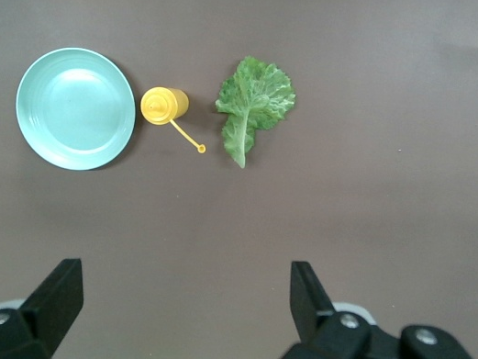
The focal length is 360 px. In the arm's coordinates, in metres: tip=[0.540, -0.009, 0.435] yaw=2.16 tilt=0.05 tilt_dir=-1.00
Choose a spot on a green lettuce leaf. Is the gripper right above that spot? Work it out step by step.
Green lettuce leaf: at (257, 97)
Where the gripper would land: (218, 145)
Error right in the picture ≈ 0.063 m
Error up in the picture ≈ 0.080 m
Picture right, in the arm's axes = (cos(yaw), sin(yaw)) = (cos(2.16), sin(2.16)) = (-0.556, 0.831)
Picture up, in the arm's axes = (-sin(yaw), cos(yaw)) = (-0.831, -0.556)
Move = error right * picture right + error up * picture up = 0.063 * (-0.556, 0.831) + 0.080 * (-0.831, -0.556) = (-0.102, 0.008) m
Goal = tip + move = (0.540, -0.009) + (-0.102, 0.008) = (0.438, -0.001) m
Length of the move = sqrt((-0.102)^2 + 0.008^2) = 0.102 m
Lined up (within 0.02 m)? 0.102 >= 0.02, so no
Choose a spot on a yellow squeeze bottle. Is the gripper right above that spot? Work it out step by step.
Yellow squeeze bottle: at (162, 106)
Where the gripper would land: (218, 145)
Error right in the picture ≈ -0.064 m
Error up in the picture ≈ 0.069 m
Picture right, in the arm's axes = (cos(yaw), sin(yaw)) = (cos(2.16), sin(2.16)) = (-0.556, 0.831)
Picture up, in the arm's axes = (-sin(yaw), cos(yaw)) = (-0.831, -0.556)
Move = error right * picture right + error up * picture up = -0.064 * (-0.556, 0.831) + 0.069 * (-0.831, -0.556) = (-0.022, -0.092) m
Goal = tip + move = (0.540, -0.009) + (-0.022, -0.092) = (0.518, -0.101) m
Length of the move = sqrt((-0.022)^2 + (-0.092)^2) = 0.095 m
Lined up (within 0.02 m)? 0.095 >= 0.02, so no
